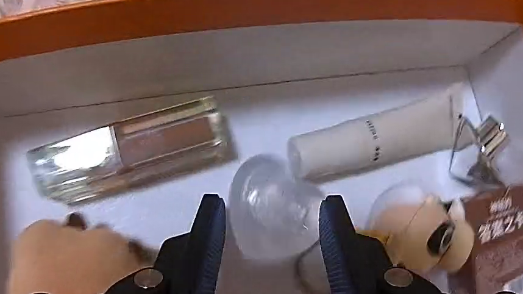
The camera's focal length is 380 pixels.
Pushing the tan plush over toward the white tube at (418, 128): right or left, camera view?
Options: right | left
right

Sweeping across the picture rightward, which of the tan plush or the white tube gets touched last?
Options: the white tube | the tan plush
the white tube

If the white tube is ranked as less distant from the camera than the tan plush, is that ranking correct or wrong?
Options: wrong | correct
wrong

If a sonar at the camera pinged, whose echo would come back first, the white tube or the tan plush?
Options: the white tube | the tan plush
the tan plush

